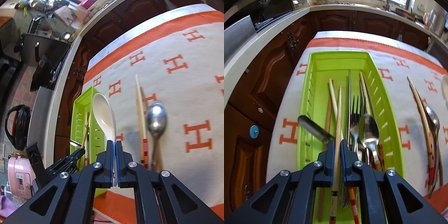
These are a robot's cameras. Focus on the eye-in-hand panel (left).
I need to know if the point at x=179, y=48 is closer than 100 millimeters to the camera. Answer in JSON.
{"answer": false}
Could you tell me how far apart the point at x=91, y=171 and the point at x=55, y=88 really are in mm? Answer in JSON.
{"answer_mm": 550}
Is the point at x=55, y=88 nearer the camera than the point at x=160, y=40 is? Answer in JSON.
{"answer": false}
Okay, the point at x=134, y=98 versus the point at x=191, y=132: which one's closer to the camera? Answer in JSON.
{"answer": "point at x=191, y=132"}
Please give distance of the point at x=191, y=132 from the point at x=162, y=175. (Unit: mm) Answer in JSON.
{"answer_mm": 106}
